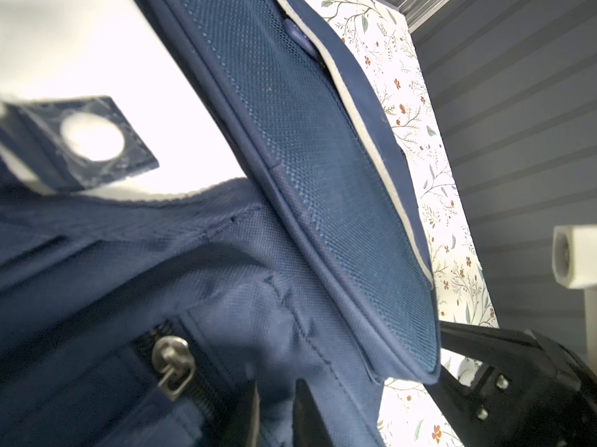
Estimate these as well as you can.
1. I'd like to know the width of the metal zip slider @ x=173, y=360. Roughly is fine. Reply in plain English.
The metal zip slider @ x=173, y=360: about 10mm.
